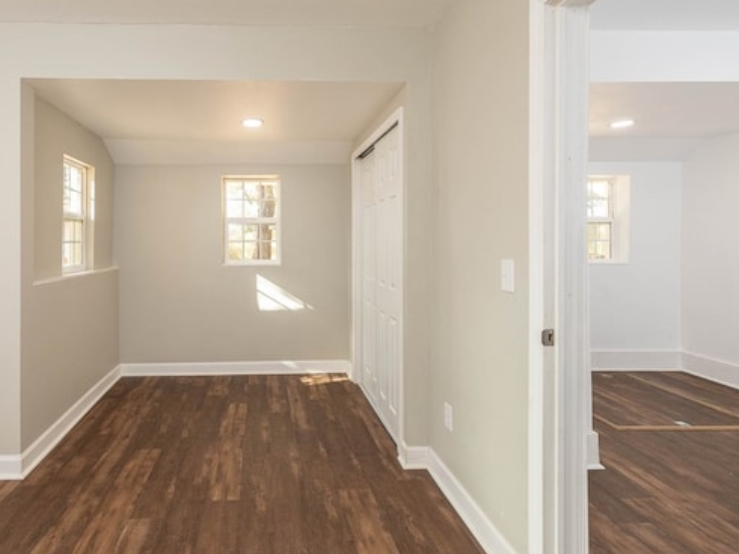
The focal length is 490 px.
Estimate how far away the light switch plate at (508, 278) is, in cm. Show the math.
Edges: (507, 258), (507, 293)
Real span: about 13.3 cm
Span in pixels = 293 - 258 = 35 px
Distance = focal length * real span / span in pixels = 490 * 13.3 / 35 = 186.2 cm
